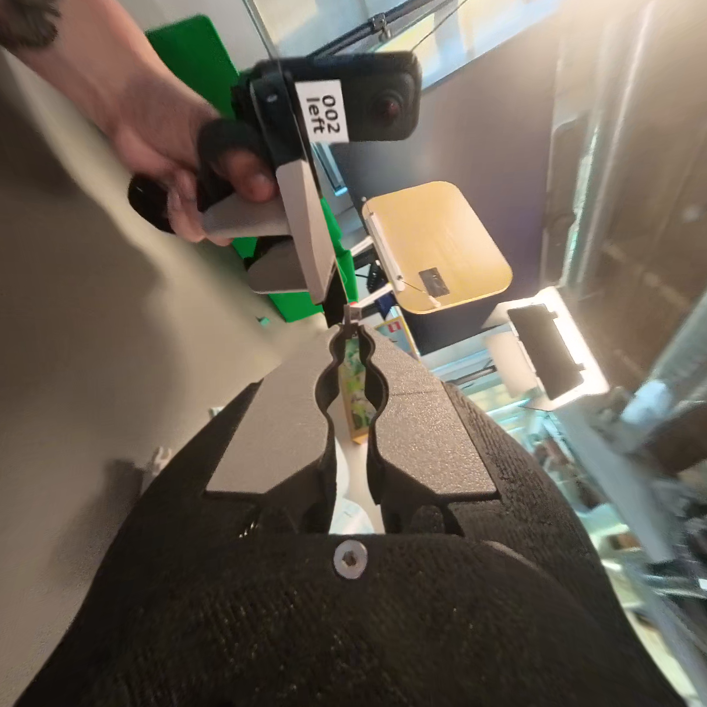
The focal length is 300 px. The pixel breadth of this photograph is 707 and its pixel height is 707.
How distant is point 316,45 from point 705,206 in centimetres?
308.5

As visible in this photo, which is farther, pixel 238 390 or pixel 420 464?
pixel 238 390

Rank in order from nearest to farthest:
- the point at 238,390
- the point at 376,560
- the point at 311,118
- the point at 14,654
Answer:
1. the point at 376,560
2. the point at 14,654
3. the point at 311,118
4. the point at 238,390

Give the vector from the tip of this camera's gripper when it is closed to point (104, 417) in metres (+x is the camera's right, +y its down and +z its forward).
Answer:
(-0.123, 0.045, -0.007)

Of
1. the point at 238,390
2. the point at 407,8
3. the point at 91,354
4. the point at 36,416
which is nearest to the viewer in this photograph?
the point at 36,416

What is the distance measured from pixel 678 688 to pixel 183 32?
7132mm

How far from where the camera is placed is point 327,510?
11.32 inches

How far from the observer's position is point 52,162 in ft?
0.576

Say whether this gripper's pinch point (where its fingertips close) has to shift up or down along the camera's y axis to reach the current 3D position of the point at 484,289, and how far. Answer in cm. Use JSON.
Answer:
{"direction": "up", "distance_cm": 11.3}

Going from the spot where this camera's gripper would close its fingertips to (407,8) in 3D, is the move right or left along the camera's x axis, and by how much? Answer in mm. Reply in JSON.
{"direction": "right", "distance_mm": 121}

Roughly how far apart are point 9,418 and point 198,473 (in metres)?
0.108

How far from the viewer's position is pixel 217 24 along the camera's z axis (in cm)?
189.7

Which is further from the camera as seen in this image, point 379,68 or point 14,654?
point 379,68

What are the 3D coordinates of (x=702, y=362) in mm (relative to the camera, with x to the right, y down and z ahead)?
(2562, 64, 2178)

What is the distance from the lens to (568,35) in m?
2.277

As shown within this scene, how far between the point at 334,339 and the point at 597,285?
442.0cm

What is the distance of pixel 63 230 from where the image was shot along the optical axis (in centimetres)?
16.6

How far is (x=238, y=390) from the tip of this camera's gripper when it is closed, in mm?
147

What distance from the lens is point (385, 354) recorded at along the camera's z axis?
111 millimetres

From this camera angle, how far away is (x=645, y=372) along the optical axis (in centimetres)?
344.0

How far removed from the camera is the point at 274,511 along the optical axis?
0.060 m

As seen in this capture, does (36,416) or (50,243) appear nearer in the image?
(36,416)

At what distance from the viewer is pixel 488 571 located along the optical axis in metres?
0.049

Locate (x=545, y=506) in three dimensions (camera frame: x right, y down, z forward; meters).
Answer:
(0.040, 0.032, 0.062)

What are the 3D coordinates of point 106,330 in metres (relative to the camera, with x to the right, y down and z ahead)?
(-0.138, -0.013, 0.166)

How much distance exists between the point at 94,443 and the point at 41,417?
0.91 inches

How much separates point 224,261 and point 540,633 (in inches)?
13.69
